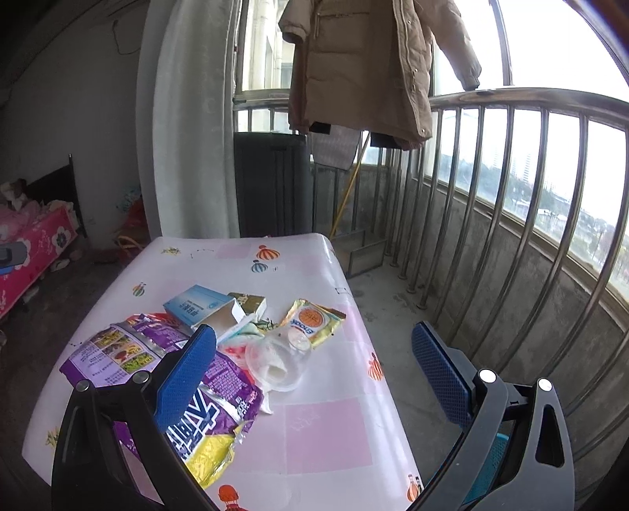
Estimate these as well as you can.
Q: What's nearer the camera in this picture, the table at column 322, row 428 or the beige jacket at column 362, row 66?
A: table
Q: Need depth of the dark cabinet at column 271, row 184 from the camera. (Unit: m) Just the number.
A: 1.06
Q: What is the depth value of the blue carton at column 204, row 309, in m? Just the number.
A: 0.28
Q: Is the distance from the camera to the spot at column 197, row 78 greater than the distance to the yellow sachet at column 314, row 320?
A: Yes.
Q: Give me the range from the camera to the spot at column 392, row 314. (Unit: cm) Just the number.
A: 112
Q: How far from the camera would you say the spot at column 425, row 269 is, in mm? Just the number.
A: 1191
